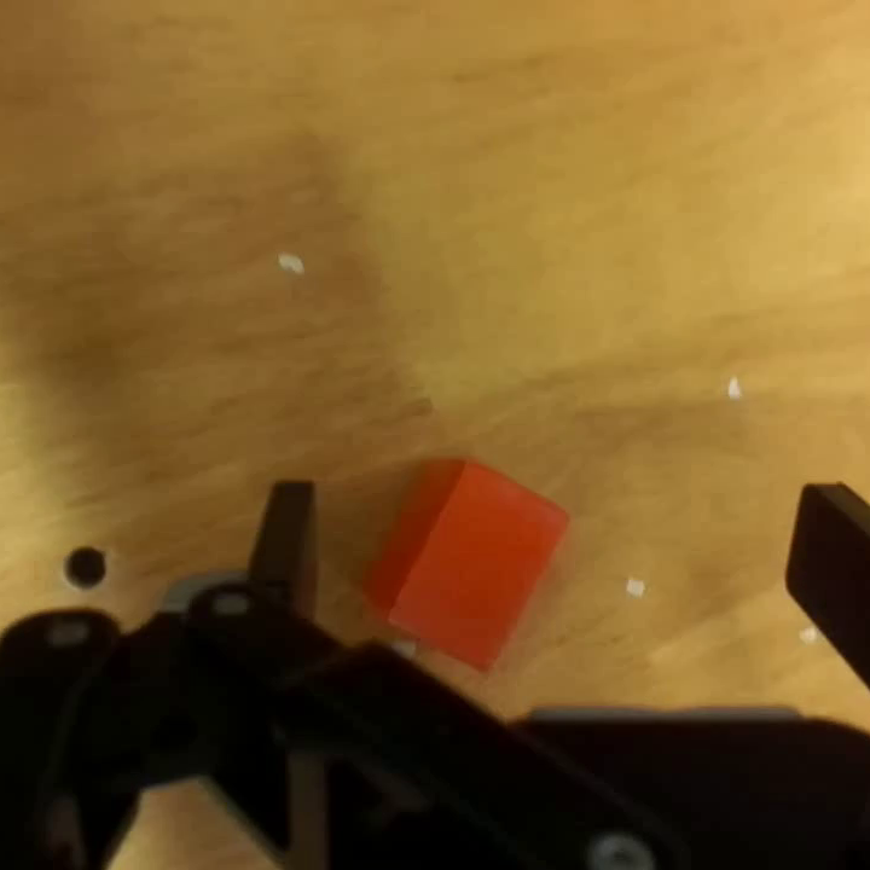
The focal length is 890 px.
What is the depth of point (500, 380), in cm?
21.9
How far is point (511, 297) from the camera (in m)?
0.22
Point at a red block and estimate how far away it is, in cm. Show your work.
Location: (480, 569)
Edge pixels: (423, 645), (503, 474)
Apparent span = √((503 − 423)² + (645 − 474)²) = 189 px
True span ≈ 3.9 cm
Depth = focal length × true span / apparent span = 890 × 3.9 / 189 = 18.4 cm
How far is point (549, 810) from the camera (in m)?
0.07
